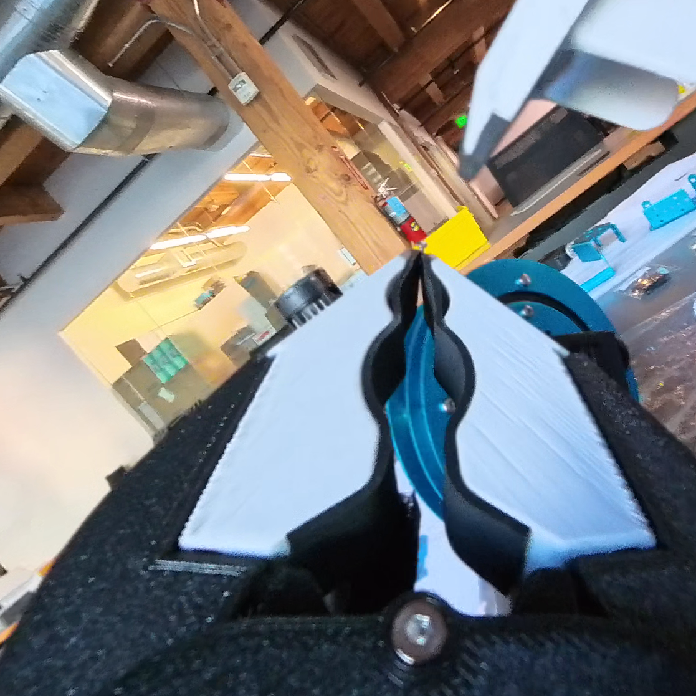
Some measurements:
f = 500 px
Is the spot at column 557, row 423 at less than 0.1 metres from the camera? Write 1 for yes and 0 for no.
1

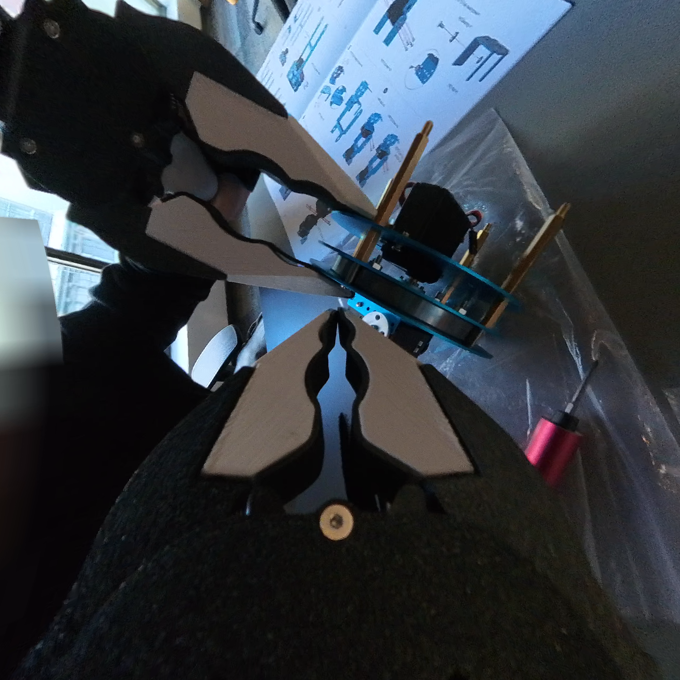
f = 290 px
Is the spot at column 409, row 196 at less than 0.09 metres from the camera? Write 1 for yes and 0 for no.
0

